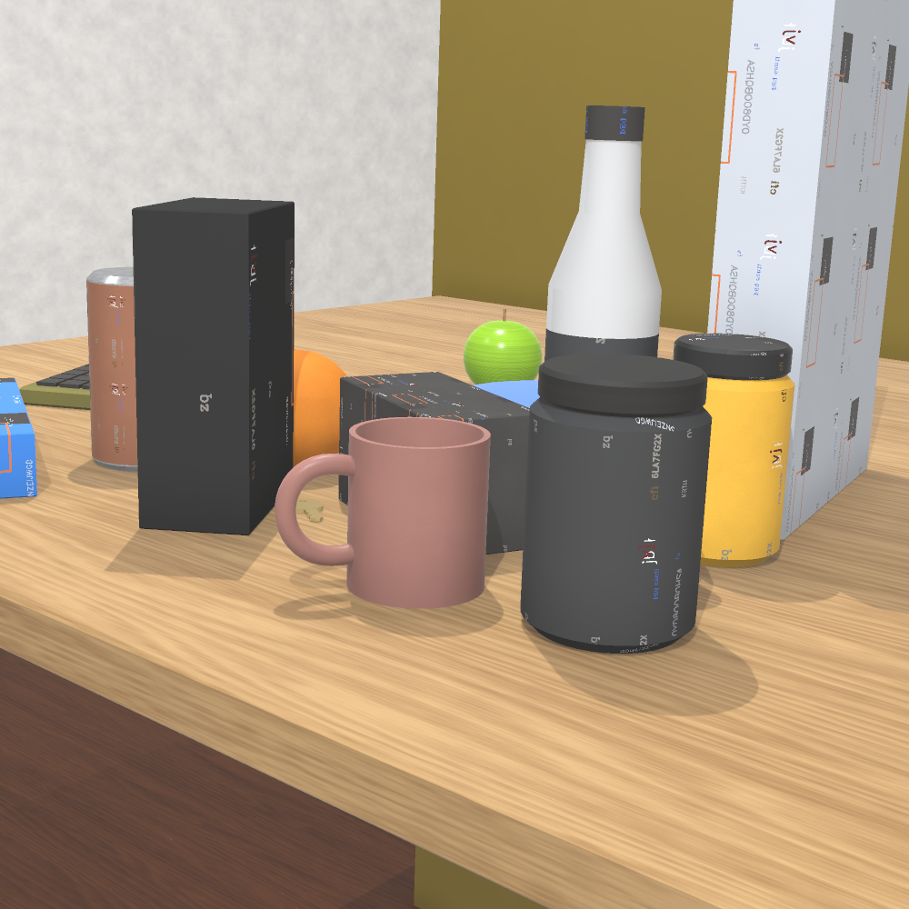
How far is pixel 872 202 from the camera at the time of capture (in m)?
0.828

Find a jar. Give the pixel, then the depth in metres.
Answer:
(614,501), 0.569 metres

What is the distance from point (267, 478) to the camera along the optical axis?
77.1 cm

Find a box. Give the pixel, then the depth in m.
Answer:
(213, 361), 0.716 m

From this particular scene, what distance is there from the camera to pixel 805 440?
0.772 m

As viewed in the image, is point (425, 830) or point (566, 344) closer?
point (425, 830)

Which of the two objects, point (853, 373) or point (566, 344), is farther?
point (853, 373)

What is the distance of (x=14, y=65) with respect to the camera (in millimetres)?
3935

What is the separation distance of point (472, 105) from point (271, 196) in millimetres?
2937

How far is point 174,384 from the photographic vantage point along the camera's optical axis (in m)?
0.721

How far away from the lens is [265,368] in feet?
2.466

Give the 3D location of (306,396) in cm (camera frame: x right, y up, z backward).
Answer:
(-9.0, 3.5, -83.5)

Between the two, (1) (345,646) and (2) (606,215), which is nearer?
(1) (345,646)

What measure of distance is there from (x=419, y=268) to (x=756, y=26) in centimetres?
424.9

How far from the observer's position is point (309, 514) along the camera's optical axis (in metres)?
0.773

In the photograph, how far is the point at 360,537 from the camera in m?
0.641

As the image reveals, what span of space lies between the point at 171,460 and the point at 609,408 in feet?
0.899

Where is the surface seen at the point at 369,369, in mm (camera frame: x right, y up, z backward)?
(-77, 77, -1232)

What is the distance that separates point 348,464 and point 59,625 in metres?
0.148
